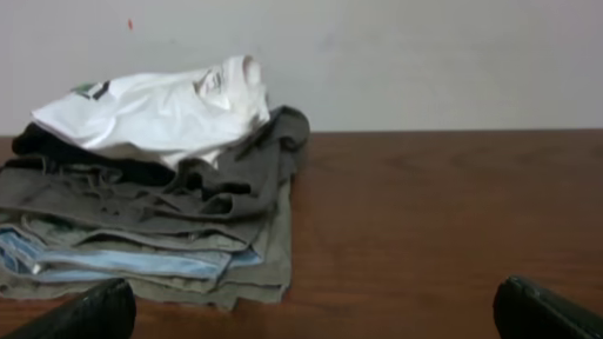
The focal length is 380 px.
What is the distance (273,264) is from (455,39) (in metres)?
0.44

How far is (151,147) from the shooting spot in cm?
35.2

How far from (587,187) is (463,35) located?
10.81 inches

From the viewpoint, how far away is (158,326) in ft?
1.02

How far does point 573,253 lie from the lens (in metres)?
0.39

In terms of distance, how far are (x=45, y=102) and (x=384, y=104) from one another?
51.9 centimetres

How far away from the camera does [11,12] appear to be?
20.13 inches

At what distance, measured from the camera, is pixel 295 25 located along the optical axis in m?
0.54

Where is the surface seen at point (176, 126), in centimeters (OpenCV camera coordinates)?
(-11.9, -4.1, 36.9)

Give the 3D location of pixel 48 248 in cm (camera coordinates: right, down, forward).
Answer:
(-20.6, 6.5, 31.9)

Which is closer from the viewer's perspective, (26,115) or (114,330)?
(114,330)

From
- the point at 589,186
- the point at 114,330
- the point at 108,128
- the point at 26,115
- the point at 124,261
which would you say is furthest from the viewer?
the point at 26,115

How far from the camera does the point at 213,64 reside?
0.56m

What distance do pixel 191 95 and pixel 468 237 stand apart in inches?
13.16

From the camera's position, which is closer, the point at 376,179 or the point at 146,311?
the point at 146,311

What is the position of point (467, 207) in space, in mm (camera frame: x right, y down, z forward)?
(201, 46, 454)

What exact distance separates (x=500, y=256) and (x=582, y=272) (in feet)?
0.25

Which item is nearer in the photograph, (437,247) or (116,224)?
(116,224)

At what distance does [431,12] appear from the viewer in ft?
1.78

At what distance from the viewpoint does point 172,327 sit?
0.31 meters

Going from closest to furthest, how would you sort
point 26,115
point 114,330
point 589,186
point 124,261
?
point 114,330, point 124,261, point 589,186, point 26,115

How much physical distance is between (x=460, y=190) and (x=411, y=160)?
0.09 m

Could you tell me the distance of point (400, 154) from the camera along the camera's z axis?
56.7cm
